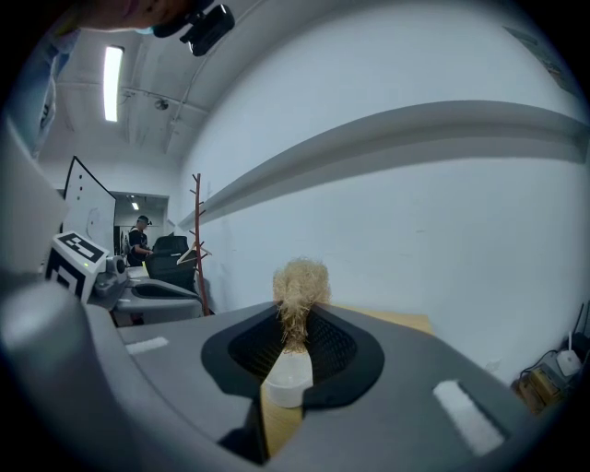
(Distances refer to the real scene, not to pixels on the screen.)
The distance of the spot at pixel (x=174, y=300) from the spot at pixel (x=248, y=192) is about 100.5 centimeters.
The distance between the lens and the spot at pixel (x=248, y=192) is 100.8 centimeters.
The estimated distance from the spot at pixel (x=348, y=215) to the spot at pixel (x=222, y=120) is 154.2 centimeters.
The depth of the spot at pixel (x=222, y=120) is 108.2 centimeters.
The spot at pixel (x=348, y=215) appears at a camera distance of 58.3 centimeters.
Measured from the camera, the spot at pixel (x=172, y=240) is 98.9 centimeters away.
The image puts the spot at pixel (x=174, y=300) at a depth of 11.3 centimeters.
From the viewpoint of this photo, the spot at pixel (x=215, y=201) is 124.9 centimeters away.
